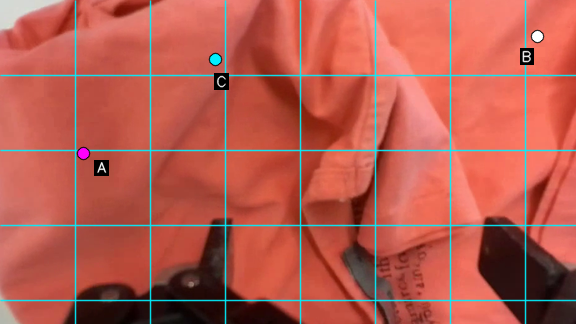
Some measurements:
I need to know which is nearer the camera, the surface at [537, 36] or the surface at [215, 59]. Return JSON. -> {"answer": "surface at [215, 59]"}
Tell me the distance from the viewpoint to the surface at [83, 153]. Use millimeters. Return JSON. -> {"answer_mm": 156}
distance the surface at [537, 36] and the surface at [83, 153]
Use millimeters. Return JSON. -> {"answer_mm": 202}
